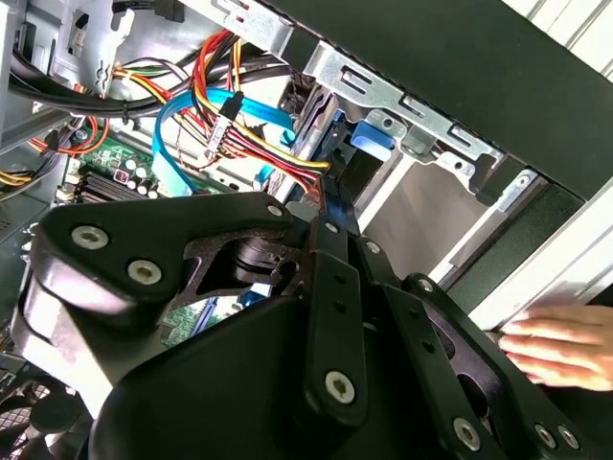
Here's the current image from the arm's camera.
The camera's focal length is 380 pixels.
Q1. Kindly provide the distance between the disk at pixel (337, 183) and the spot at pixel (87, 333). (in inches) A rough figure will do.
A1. 4 inches

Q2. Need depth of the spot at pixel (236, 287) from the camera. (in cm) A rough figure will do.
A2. 11 centimeters

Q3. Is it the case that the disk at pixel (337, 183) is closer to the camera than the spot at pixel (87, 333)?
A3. no

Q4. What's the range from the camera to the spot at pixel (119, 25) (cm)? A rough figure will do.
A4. 22 centimeters

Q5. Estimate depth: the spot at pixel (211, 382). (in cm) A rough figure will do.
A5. 6 centimeters

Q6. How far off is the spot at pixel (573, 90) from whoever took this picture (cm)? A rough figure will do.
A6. 13 centimeters

